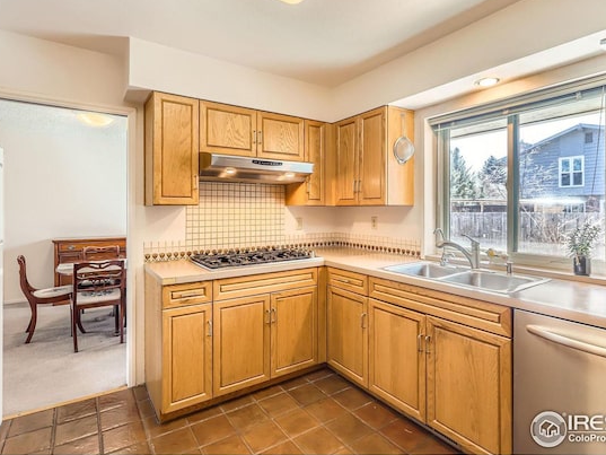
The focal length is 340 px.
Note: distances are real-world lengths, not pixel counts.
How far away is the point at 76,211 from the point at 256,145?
157 inches

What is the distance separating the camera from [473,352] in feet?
5.63

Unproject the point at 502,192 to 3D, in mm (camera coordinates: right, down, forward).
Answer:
(1415, -247, 2375)

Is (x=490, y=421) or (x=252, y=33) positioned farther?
(x=252, y=33)

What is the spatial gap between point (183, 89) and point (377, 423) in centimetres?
261

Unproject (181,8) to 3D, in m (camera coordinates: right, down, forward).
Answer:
(-0.70, -1.25, 1.95)

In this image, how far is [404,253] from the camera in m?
2.92

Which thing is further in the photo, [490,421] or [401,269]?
[401,269]

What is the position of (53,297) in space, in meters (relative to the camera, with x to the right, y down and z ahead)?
(-2.58, 0.73, 3.55)

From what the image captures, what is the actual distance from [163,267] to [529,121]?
2.71 meters

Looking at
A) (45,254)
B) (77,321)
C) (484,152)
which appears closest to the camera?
(484,152)

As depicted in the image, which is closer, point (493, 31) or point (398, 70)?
point (493, 31)

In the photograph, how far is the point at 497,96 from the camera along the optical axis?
2.27 meters

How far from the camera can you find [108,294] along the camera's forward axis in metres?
3.58

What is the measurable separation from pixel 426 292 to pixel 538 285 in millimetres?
598

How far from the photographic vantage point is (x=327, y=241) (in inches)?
143

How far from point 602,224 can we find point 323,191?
200cm

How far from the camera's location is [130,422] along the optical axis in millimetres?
2144

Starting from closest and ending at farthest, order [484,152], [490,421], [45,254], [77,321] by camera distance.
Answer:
1. [490,421]
2. [484,152]
3. [77,321]
4. [45,254]

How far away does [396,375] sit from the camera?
213cm

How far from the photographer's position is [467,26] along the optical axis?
2106 mm

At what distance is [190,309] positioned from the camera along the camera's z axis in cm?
217

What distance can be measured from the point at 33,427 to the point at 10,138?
442cm
